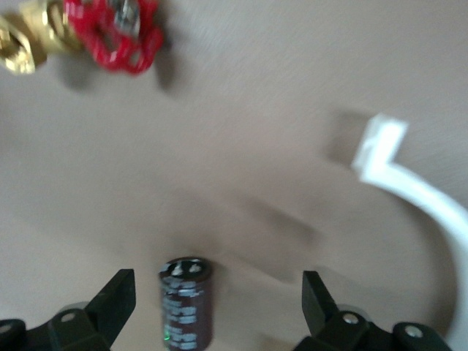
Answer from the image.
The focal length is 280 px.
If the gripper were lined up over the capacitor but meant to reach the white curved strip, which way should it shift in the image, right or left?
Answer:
right
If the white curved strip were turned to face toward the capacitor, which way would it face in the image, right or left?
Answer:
left
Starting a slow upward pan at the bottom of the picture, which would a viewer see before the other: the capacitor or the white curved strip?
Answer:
the capacitor
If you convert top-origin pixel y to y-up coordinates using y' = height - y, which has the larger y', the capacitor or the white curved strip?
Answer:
the white curved strip
